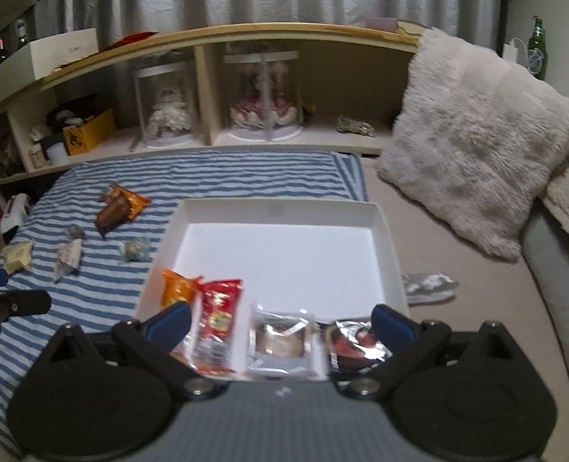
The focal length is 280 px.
please estimate depth for the spot at pixel (292, 112)
Measure in meters. -> ~0.651 m
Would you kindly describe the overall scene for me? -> A black gripper with blue pads reaches over a white tray holding several small packets. The tray sits on a bed-like surface partly covered by a striped cloth, with more packets scattered around it. Behind it is a wooden shelf with clear display containers, and a fluffy cushion rests on the right.
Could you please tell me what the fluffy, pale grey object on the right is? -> It is a furry cushion.
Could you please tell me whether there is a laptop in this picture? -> No, there isn't.
